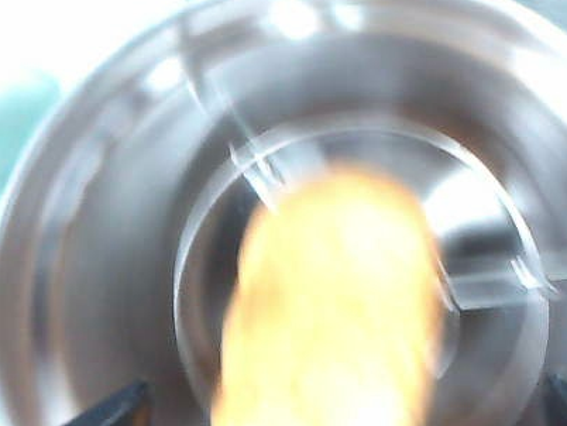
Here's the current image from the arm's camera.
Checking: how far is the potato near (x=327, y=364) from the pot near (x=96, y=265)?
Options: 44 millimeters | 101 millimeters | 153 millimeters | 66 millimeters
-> 66 millimeters
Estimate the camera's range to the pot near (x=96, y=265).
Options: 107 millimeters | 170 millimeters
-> 170 millimeters
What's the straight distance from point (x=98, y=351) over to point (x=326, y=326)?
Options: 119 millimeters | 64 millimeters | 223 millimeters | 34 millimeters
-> 64 millimeters
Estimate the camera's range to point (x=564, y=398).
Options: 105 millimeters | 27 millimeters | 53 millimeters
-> 105 millimeters
